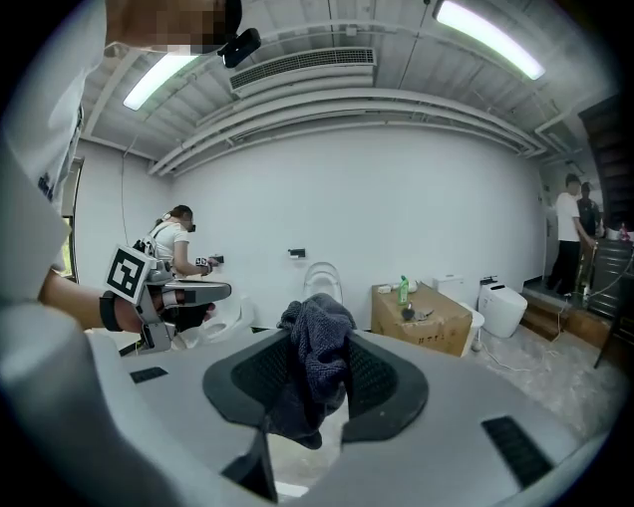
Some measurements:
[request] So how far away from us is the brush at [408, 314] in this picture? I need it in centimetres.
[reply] Seen from the camera, the brush at [408, 314] lies at a depth of 78.9 cm.
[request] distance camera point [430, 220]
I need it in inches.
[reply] Point [430, 220] appears at a camera distance of 55.3 in.
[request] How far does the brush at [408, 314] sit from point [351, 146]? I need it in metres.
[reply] The distance from point [351, 146] to the brush at [408, 314] is 1.689 m.
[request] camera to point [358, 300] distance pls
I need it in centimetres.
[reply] The depth of point [358, 300] is 159.7 cm.
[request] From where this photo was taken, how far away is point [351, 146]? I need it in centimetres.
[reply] Point [351, 146] sits 145.1 cm from the camera.
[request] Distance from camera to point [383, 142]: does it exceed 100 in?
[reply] No.
